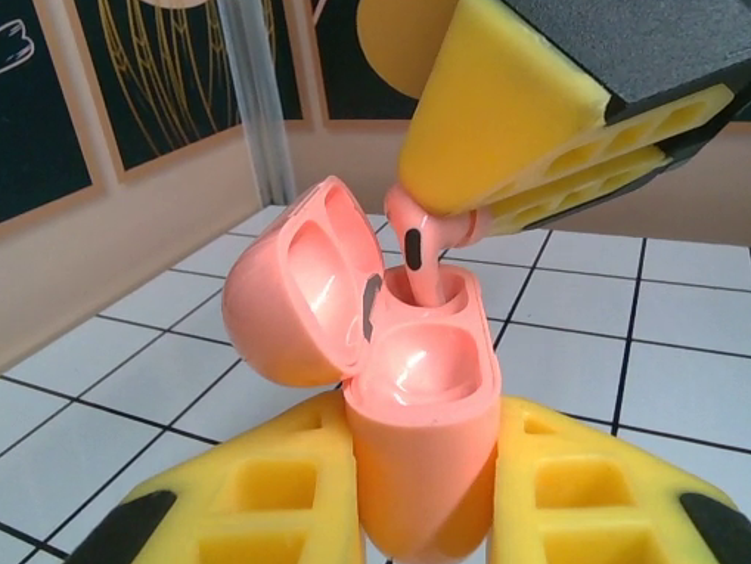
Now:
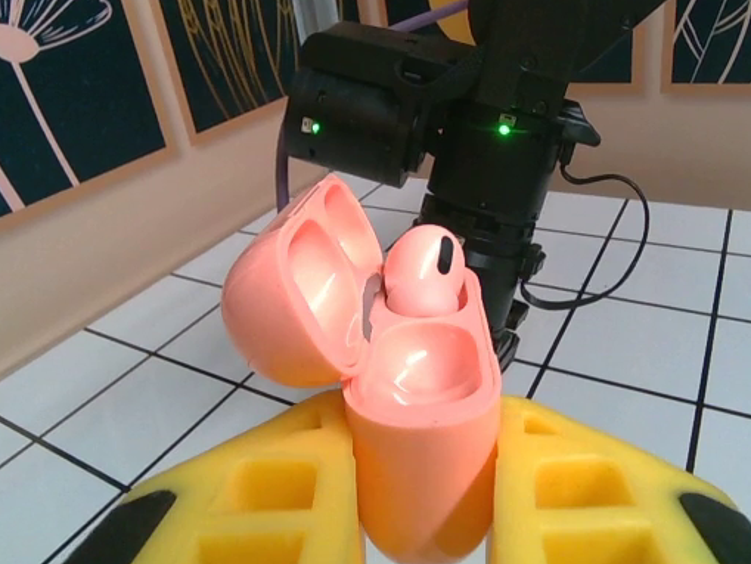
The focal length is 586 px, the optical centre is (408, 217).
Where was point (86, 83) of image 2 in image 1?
[6, 121]
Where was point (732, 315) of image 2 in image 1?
[645, 338]
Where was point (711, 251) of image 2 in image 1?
[627, 278]
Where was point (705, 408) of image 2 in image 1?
[621, 428]
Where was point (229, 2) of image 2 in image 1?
[159, 39]
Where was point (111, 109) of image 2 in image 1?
[33, 148]
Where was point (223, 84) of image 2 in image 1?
[153, 121]
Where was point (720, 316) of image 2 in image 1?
[634, 340]
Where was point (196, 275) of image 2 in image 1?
[124, 316]
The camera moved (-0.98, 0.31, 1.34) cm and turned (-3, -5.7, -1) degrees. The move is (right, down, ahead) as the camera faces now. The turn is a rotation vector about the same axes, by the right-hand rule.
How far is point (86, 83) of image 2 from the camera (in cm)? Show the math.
Same point in image 1: (6, 121)
Lens distortion: small
Corrected for the turn = (6, 121) rotated by (3, 5.7, 1) degrees = (85, 90)
Parallax in y = 90 - 83 = 7 px, too small to triangulate
Depth ≈ 55.4 cm
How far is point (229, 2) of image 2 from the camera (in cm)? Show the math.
Same point in image 1: (159, 39)
Lens distortion: small
Corrected for the turn = (159, 39) rotated by (3, 5.7, 1) degrees = (225, 8)
Parallax in y = 8 - 2 = 6 px, too small to triangulate
Depth ≈ 68.9 cm
